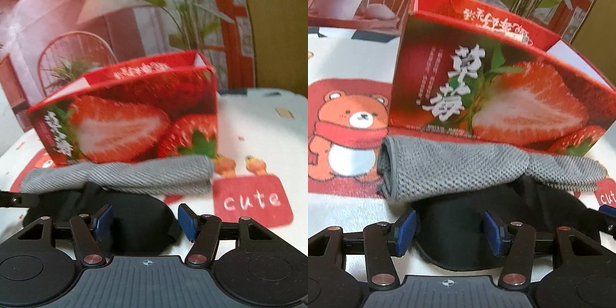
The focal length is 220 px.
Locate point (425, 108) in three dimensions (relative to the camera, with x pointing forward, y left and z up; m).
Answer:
(0.220, 0.037, 0.046)

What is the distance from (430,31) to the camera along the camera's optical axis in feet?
0.53

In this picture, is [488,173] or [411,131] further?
[411,131]

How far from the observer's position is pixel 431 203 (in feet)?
0.52

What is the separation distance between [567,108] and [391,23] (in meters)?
0.52

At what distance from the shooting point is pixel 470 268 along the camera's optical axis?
14.5 centimetres

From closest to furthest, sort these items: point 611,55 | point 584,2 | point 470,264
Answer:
point 470,264
point 584,2
point 611,55

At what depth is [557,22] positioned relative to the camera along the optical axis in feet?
1.84

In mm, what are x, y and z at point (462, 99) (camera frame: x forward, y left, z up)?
(217, 0, 55)

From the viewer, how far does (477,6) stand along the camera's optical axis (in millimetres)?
326

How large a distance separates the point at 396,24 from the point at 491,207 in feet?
1.89

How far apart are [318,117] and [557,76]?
0.26 metres

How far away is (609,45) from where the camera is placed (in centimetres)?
55.9

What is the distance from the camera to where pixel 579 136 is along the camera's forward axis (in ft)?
0.94

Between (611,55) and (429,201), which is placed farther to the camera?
(611,55)

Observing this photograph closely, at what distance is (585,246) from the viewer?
3.04 inches

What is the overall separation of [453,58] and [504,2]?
1.623 feet

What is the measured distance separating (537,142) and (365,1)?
550 millimetres

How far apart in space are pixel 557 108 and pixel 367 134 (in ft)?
0.70

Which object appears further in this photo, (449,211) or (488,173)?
(488,173)

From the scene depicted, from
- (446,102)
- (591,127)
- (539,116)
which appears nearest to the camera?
(446,102)

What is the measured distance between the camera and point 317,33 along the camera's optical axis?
0.34 meters

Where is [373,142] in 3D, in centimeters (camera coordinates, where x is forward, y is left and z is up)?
(21.2, 8.9, 1.2)
